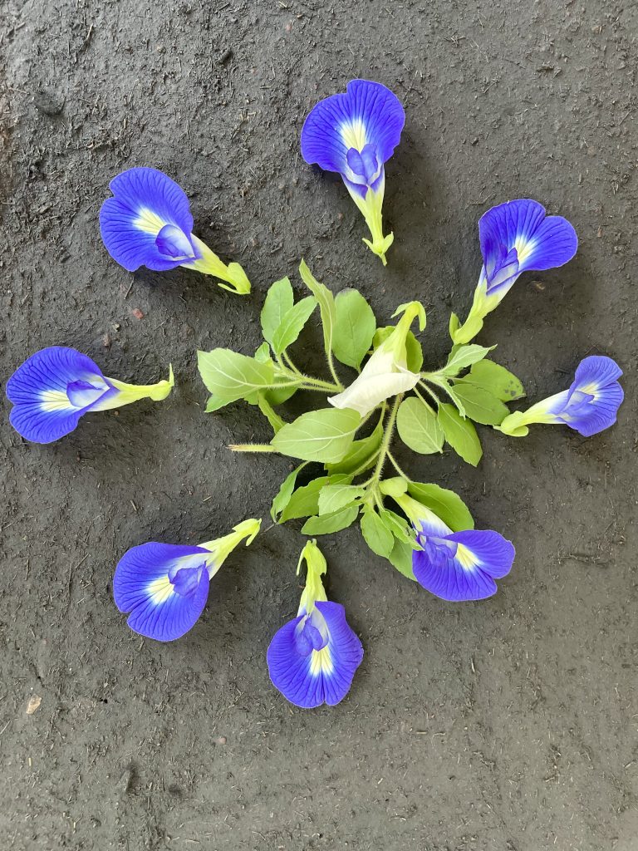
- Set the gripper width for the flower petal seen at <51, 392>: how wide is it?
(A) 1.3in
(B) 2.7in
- (A)
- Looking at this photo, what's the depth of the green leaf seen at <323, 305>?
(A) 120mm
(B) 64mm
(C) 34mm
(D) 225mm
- (D)
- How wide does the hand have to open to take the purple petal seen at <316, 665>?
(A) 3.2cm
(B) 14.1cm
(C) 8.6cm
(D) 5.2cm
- (A)
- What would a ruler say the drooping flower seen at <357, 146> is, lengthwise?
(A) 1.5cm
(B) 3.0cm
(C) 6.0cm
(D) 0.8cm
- (C)
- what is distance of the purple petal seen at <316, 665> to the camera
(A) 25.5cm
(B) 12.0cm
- (A)
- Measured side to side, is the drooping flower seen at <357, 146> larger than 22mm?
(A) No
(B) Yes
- (B)
